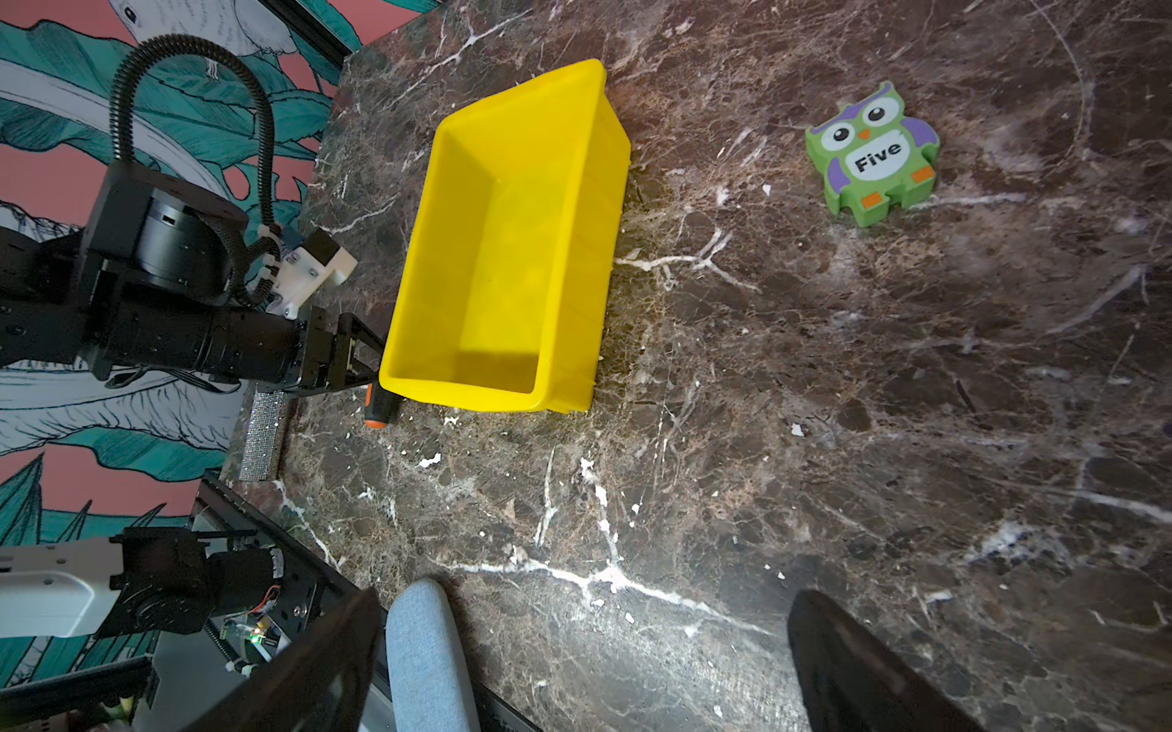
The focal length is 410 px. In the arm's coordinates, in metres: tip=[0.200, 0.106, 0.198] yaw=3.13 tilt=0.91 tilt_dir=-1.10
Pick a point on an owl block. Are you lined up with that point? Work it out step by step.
Owl block: pixel (873, 150)
Going straight down, the gripper lands at: (736, 550)
Offset right in the picture ≈ 0.106 m
Offset up in the picture ≈ 0.206 m
Picture right, in the arm's axes = (cos(yaw), sin(yaw)) = (cos(3.13), sin(3.13)) = (-1.000, 0.012)
Picture up, in the arm's axes = (-sin(yaw), cos(yaw)) = (-0.012, -1.000)
Move = offset right · picture right + offset up · picture up = 0.106 · (-1.000, 0.012) + 0.206 · (-0.012, -1.000) = (-0.108, -0.205) m
New position = tip + move = (0.200, 0.106) + (-0.108, -0.205) = (0.092, -0.099) m
Distance to move = √((-0.108)² + (-0.205)²) = 0.232 m
Lined up (within 0.02 m)? 0.232 ≥ 0.02, so no
